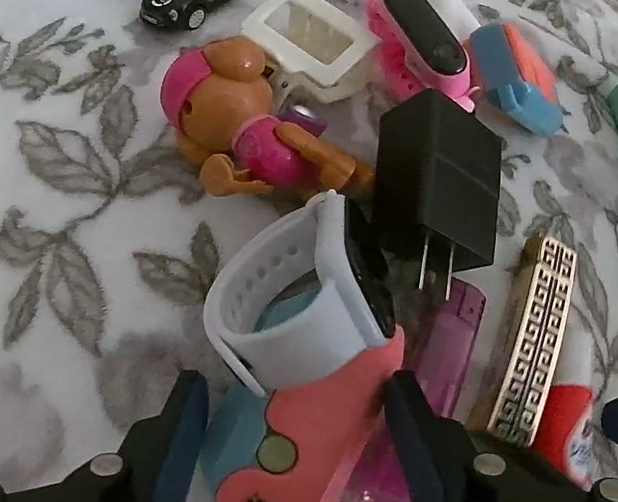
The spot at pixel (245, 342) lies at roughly 4.1 in from the camera.
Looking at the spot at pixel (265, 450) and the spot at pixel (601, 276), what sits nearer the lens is the spot at pixel (265, 450).
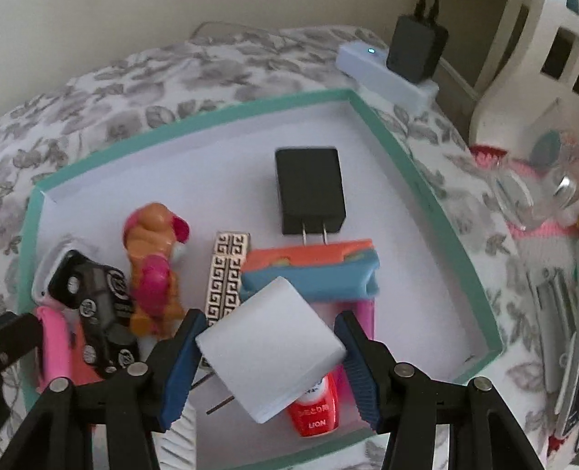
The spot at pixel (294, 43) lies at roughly 12.4 in from the camera.
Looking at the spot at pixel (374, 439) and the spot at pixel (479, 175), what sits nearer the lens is the spot at pixel (374, 439).
